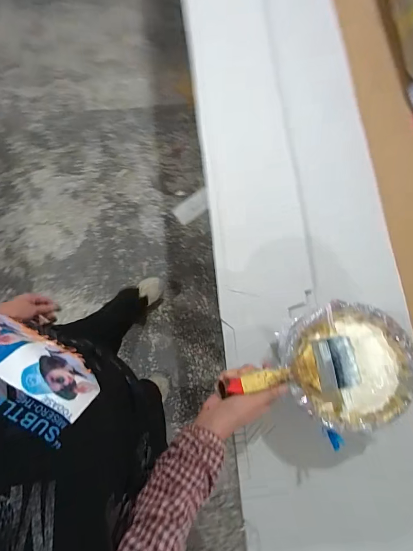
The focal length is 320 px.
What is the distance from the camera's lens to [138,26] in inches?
74.55

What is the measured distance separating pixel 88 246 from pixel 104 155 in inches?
18.93

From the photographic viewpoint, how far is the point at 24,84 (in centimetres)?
173.8

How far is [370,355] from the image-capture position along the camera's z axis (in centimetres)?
51.4

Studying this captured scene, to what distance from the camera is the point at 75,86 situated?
1710 mm

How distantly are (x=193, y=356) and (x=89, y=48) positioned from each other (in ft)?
5.508

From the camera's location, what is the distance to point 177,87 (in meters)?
1.679

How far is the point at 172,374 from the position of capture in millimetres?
1335

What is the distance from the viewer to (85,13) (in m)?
1.875

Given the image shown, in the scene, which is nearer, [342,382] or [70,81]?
[342,382]

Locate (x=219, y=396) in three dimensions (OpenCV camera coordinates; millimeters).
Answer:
(19, 170, 450)

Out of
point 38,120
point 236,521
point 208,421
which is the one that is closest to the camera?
point 208,421

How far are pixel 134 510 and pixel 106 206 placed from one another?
4.455ft

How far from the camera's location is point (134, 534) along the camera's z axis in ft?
1.145

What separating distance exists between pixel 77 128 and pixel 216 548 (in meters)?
1.942

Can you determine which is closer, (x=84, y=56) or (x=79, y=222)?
(x=79, y=222)

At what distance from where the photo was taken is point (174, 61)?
5.748ft

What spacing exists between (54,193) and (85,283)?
47.9cm

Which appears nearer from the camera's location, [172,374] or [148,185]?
[172,374]

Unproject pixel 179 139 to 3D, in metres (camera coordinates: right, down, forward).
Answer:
(-0.131, -0.662, 1.600)

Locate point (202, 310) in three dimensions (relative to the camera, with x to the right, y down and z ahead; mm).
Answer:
(-18, 151, 1391)

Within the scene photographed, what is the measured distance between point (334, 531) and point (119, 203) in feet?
4.599

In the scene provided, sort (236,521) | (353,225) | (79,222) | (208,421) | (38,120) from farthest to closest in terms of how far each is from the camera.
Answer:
(38,120) → (79,222) → (236,521) → (353,225) → (208,421)
